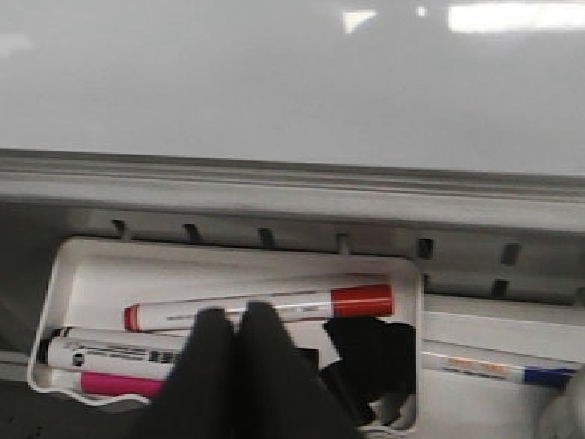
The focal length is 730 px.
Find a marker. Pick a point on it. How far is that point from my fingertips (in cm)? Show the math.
Where the fingertips would meet: at (248, 360), depth ~ 11.7 cm
Marker: at (373, 300), depth ~ 36.2 cm
Forward = object depth - fingertip depth = 36.2 - 11.7 = 24.5 cm
Right of the fingertips ~ 6.3 cm
Down from the fingertips ~ 3.7 cm
Distance = sqrt(forward**2 + right**2 + down**2) = sqrt(24.5**2 + 6.3**2 + 3.7**2) = 25.6 cm
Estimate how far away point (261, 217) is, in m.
0.25
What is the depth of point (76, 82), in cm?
24.9
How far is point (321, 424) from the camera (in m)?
0.08
